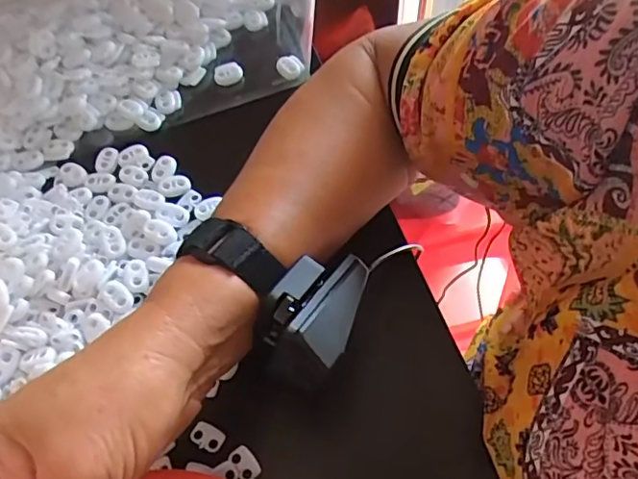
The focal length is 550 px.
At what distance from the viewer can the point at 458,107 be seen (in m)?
0.27

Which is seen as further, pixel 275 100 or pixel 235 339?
pixel 275 100

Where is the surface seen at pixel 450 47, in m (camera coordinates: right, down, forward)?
(0.066, -0.096, 0.275)

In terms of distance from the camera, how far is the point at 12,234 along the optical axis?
351mm

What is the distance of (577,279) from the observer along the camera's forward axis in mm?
272

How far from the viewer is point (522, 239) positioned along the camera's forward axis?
31.2 cm

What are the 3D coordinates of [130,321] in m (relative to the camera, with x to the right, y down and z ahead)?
(-0.080, 0.035, 0.231)

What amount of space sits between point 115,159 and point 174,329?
0.21 metres

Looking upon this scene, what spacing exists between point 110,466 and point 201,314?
6.8 centimetres

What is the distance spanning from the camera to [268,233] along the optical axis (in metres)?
0.27

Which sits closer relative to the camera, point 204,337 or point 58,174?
point 204,337

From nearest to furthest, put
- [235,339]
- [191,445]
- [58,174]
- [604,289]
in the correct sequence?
[604,289] → [235,339] → [191,445] → [58,174]

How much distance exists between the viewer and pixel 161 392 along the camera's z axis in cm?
21.5

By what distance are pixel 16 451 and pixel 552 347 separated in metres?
0.22

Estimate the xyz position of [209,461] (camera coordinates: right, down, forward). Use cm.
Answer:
(-6.0, 12.2, 30.1)

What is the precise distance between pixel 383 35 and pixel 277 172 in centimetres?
11.1

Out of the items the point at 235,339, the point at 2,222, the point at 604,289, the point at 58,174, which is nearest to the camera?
the point at 604,289

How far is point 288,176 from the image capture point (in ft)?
0.93

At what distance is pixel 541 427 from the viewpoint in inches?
9.39

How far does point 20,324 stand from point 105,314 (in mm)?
52

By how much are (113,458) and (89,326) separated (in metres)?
0.15

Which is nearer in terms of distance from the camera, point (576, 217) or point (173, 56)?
point (576, 217)

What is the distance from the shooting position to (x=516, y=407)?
0.26m
